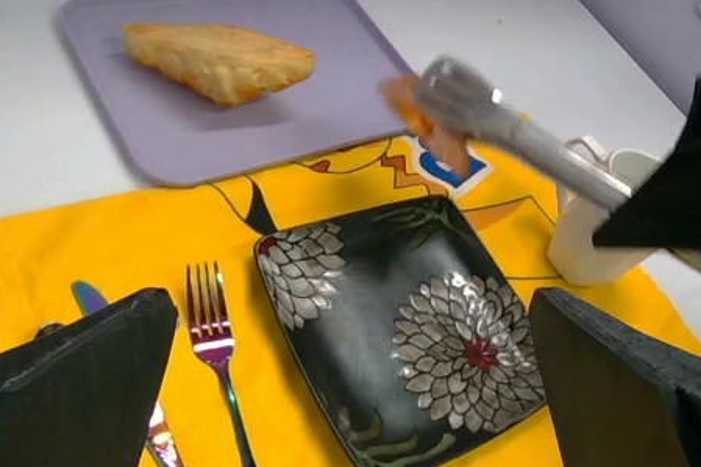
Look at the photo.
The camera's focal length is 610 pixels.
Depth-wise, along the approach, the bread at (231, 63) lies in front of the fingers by 13 in.
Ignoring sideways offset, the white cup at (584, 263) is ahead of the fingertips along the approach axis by 9 in.
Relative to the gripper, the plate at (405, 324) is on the right.
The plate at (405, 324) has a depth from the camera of 18 in.
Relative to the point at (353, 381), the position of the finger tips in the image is higher.
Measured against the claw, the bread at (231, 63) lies left.
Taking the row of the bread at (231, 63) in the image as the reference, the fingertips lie below it.
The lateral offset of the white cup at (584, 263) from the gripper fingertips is 7 in right.
